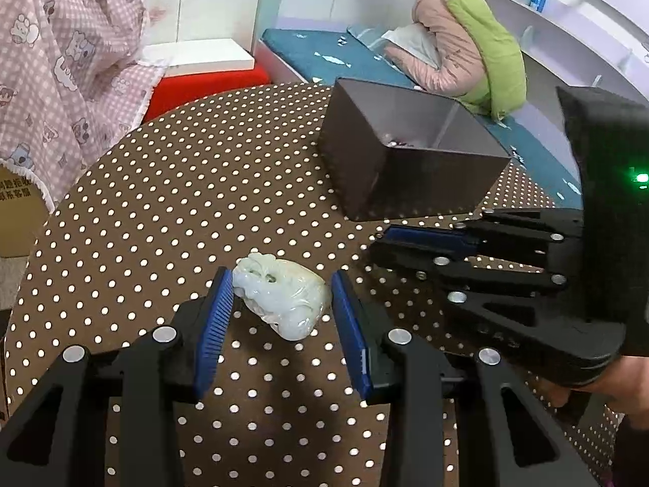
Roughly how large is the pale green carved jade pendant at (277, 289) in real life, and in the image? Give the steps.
Real span ≈ 4.1 cm
Endpoints: (237, 262), (319, 319)
Apparent span = sqrt((319 - 237)^2 + (319 - 262)^2) = 100 px
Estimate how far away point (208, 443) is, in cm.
10.6
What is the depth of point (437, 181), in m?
0.21
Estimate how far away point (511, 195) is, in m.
0.29
